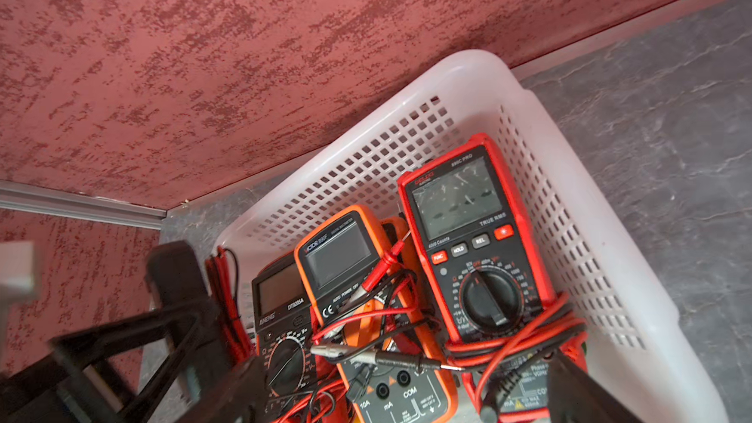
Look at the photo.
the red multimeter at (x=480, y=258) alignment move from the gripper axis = Right 51 mm; down 26 mm
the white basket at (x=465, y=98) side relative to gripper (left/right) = Right
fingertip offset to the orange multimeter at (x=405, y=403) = Right 2 mm; down 125 mm; forward 68 mm
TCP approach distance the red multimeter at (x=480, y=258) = 98 mm
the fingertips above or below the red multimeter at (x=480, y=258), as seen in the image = Below
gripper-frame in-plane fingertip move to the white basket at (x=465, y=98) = Right 50 mm; up 57 mm
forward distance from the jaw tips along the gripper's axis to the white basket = 186 mm
